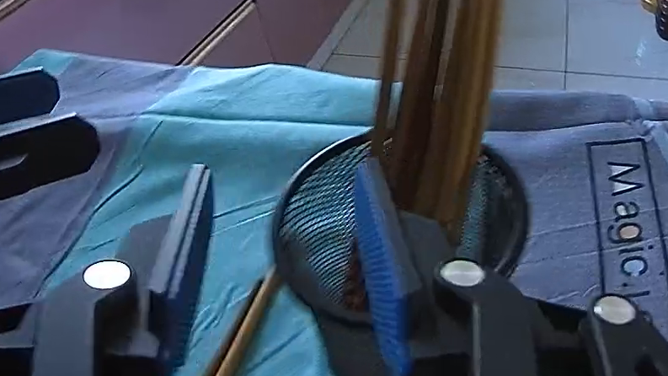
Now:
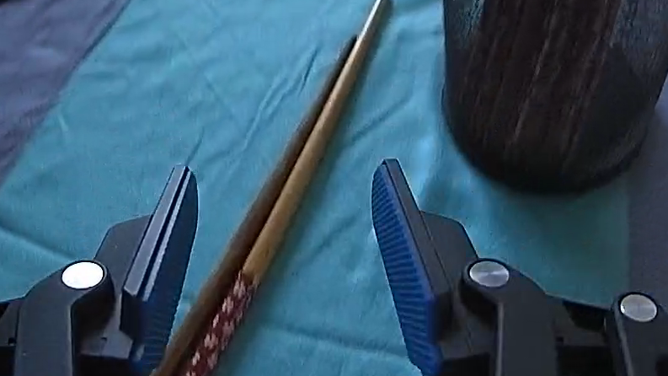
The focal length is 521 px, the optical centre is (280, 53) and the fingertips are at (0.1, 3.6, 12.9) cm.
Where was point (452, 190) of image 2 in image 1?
out of view
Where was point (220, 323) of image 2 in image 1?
out of view
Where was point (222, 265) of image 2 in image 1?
out of view
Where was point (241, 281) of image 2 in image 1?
out of view
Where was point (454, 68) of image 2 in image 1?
[333, 311]
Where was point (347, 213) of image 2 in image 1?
out of view
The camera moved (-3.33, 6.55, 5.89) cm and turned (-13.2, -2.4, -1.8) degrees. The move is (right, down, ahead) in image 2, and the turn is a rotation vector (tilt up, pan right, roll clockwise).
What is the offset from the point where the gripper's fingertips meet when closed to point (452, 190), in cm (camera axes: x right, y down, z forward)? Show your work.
In image 1: out of view, so can't triangulate
Depth by eye ~ 16.8 cm
Right of the camera ~ 5.9 cm
Down from the camera ~ 4.7 cm
From the fingertips = (right, down, depth) - fingertips = (5.9, 4.7, 16.8) - (0.1, 3.6, 12.9) = (5.8, 1.1, 3.9) cm
Between the fingers? no
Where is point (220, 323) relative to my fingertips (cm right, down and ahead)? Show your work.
In image 1: out of view, so can't triangulate
Depth by eye ~ 14.5 cm
Right of the camera ~ -1.9 cm
Down from the camera ~ 8.3 cm
From the fingertips = (right, down, depth) - fingertips = (-1.9, 8.3, 14.5) - (0.1, 3.6, 12.9) = (-2.0, 4.7, 1.6) cm
Between the fingers? no
